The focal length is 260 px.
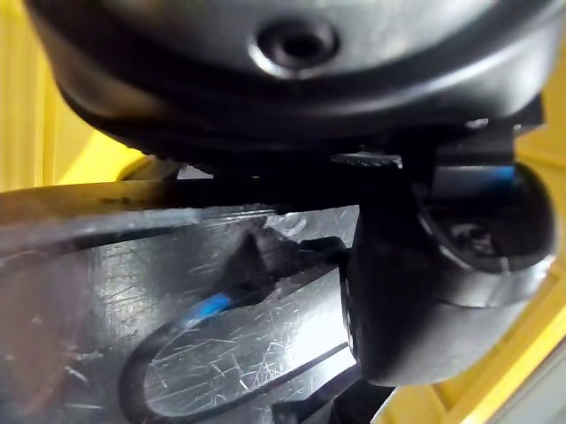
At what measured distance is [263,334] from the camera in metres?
0.101

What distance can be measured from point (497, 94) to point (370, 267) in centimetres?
4.6

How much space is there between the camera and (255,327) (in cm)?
9.7

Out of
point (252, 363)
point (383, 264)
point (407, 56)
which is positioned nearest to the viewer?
point (407, 56)

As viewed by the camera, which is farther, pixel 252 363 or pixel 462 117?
pixel 252 363

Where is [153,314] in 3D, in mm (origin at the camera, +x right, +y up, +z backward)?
(-39, -24, -74)

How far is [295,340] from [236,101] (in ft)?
0.311

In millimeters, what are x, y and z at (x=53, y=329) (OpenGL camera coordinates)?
(-56, -24, -61)

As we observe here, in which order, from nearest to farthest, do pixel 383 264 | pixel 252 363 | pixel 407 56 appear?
1. pixel 407 56
2. pixel 383 264
3. pixel 252 363

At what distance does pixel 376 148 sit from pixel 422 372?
0.208 ft

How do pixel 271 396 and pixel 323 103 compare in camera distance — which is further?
pixel 271 396

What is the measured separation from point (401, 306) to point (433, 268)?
0.64 inches

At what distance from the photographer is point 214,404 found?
101 mm

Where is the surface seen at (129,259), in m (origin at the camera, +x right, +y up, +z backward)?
(-0.040, -0.008, -0.064)

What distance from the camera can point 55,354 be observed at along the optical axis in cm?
6.3

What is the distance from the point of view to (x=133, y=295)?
68 mm

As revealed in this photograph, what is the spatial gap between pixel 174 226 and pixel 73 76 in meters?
0.034

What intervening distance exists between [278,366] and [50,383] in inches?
2.87

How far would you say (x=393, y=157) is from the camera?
0.064m

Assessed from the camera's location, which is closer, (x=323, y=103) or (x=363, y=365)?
(x=323, y=103)

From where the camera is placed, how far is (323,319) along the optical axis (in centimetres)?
11.4

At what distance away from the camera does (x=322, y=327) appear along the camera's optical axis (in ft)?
0.378

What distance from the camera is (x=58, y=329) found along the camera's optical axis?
0.062 m
